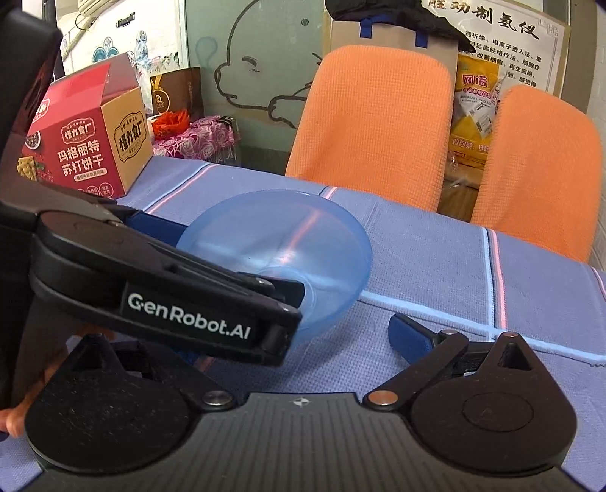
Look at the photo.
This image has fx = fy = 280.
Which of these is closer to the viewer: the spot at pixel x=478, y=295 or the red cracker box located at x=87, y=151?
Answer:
spot at pixel x=478, y=295
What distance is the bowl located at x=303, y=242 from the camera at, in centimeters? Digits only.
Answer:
17.2
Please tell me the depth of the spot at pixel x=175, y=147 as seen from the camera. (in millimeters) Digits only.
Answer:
1042
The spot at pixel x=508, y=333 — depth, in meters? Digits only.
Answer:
0.078
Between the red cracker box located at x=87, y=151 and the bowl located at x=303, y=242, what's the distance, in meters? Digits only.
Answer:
0.273
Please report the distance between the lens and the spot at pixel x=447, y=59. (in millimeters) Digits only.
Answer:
665
